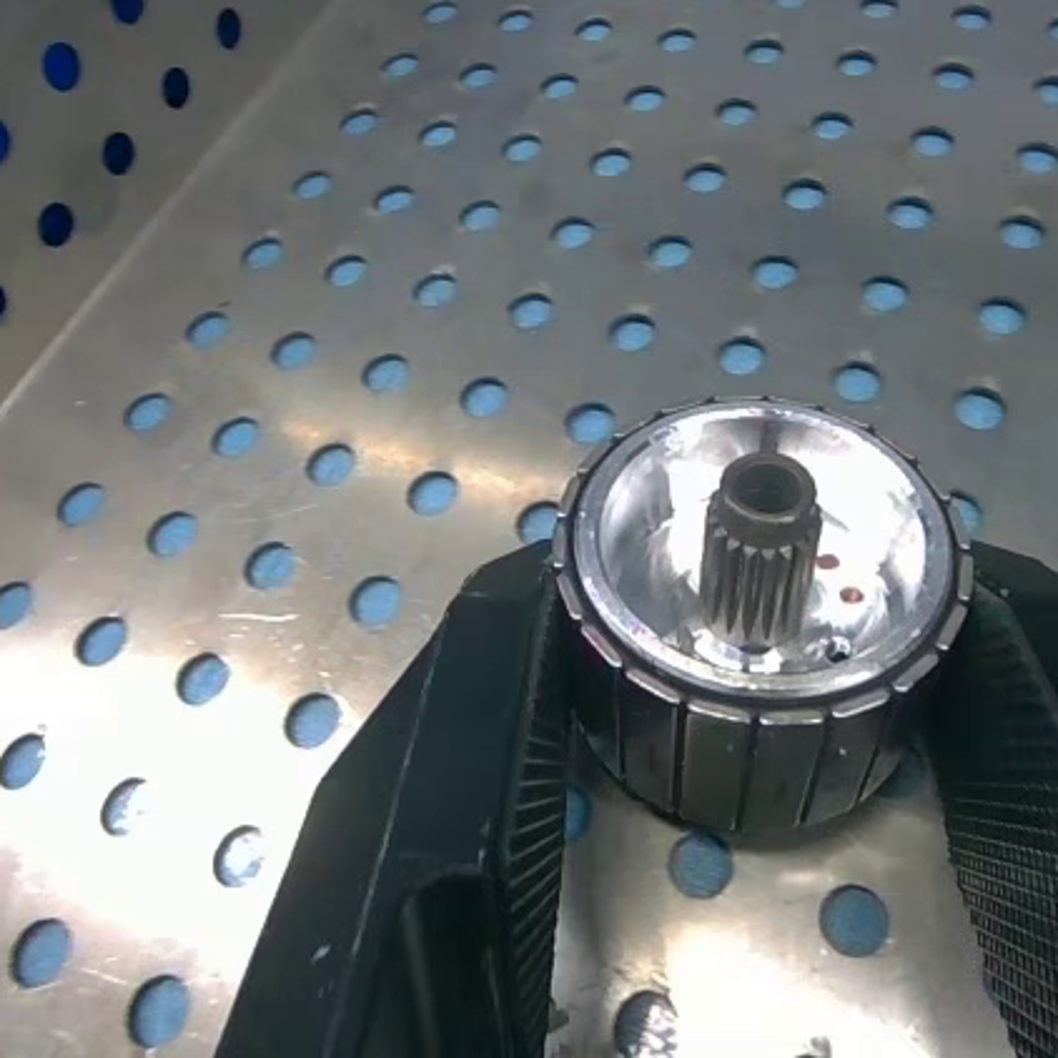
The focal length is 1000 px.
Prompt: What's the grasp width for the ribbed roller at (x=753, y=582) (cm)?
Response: Approximately 3.3 cm.

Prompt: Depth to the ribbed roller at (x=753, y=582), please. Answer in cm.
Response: Approximately 8.2 cm.

